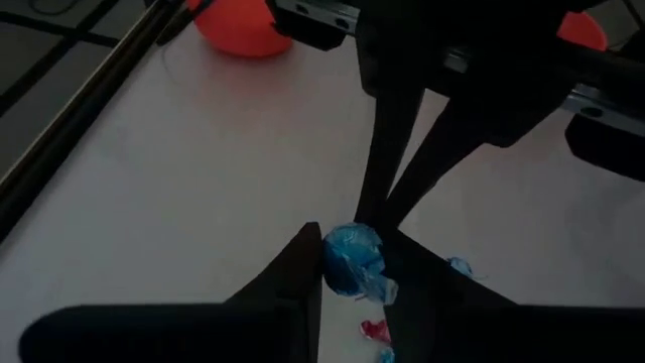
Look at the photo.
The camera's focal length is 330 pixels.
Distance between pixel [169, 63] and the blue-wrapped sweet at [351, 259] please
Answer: A string stretched from pixel [169, 63] to the blue-wrapped sweet at [351, 259] would measure 17.4in.
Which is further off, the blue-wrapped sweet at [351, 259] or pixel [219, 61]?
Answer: Of the blue-wrapped sweet at [351, 259] and pixel [219, 61], the more remote from the camera is pixel [219, 61].
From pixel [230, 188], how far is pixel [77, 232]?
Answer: From pixel [230, 188] to pixel [77, 232] it is 5.6in.
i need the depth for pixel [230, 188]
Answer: The distance between the camera and pixel [230, 188] comes out to 13.5in.
